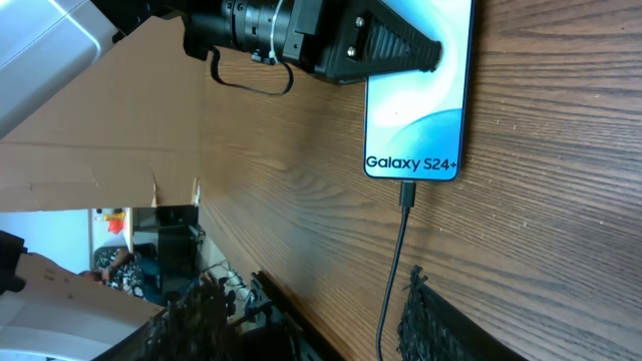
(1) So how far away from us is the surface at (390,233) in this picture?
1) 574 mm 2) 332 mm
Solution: 2
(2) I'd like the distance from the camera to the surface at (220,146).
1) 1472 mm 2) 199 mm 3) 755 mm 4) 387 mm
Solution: 3
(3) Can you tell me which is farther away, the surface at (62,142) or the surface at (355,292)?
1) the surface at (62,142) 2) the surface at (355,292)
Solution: 1
